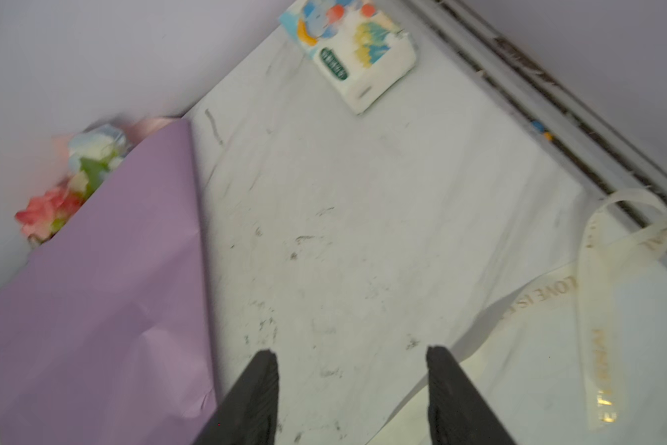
If the image were mirrored left-to-right, which side would the cream lettered ribbon at pixel (x=606, y=265) be on relative to the small printed tissue pack at pixel (x=361, y=49), right or left?
A. right
B. left
B
If the cream lettered ribbon at pixel (x=606, y=265) slid steadily leftward across the picture while the small printed tissue pack at pixel (x=361, y=49) stayed put, would their side-to-side gap shrink at first?
A. yes
B. no
A
